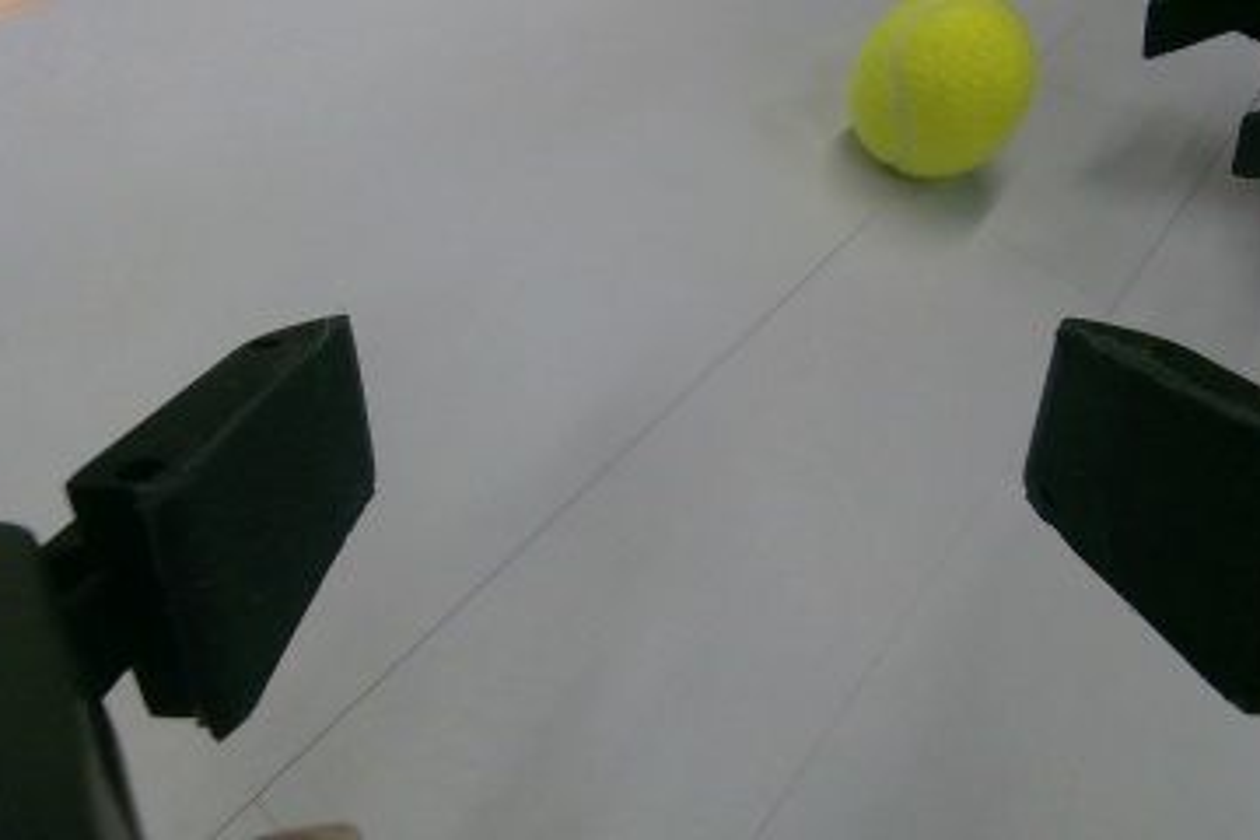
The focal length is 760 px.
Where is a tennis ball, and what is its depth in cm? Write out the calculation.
Pixel: (946, 61)
Edge pixels: (852, 89), (1030, 89)
Size in the image = 1030 - 852 = 178 px
Actual size ≈ 6.3 cm
Depth = focal length · actual size / size in the image = 760 · 6.3 / 178 = 26.9 cm
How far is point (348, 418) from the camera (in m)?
0.092
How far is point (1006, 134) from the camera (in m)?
0.281
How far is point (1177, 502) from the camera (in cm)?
7.3
